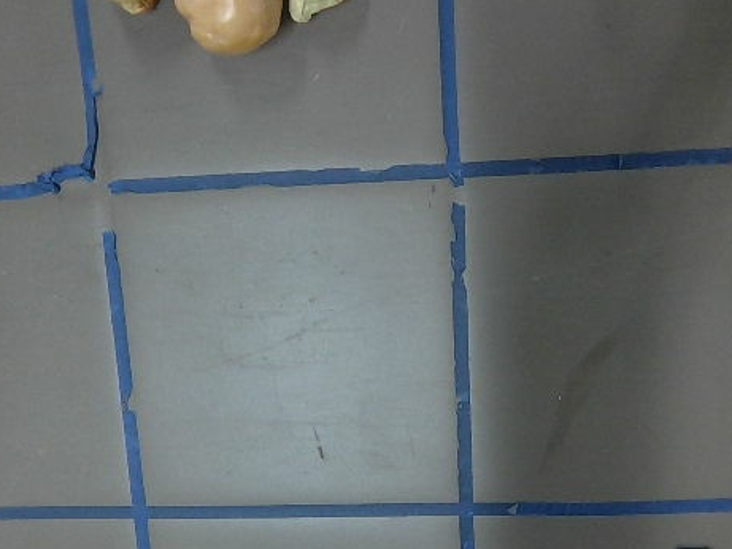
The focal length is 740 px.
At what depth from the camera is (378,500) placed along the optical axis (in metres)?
0.523

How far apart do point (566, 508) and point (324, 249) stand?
0.246 metres

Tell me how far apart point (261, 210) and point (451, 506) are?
0.247 meters

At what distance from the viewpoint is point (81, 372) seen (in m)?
0.537

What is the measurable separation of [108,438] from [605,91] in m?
0.421

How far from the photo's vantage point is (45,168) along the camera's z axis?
1.699 feet

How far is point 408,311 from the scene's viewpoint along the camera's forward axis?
1.640ft

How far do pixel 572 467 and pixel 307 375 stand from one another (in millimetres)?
195

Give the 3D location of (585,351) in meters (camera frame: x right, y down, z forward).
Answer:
(0.147, 0.052, 0.488)

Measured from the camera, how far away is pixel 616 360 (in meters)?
0.487

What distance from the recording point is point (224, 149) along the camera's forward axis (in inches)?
19.69

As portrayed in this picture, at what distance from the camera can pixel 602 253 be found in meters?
0.478

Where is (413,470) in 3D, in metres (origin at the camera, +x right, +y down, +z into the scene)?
(0.034, 0.139, 0.516)

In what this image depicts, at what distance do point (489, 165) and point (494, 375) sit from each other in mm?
141

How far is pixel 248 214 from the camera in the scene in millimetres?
505

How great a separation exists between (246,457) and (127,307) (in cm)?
13.7

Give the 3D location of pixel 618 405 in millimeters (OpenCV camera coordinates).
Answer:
(171, 89, 491)

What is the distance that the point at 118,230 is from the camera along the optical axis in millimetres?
518
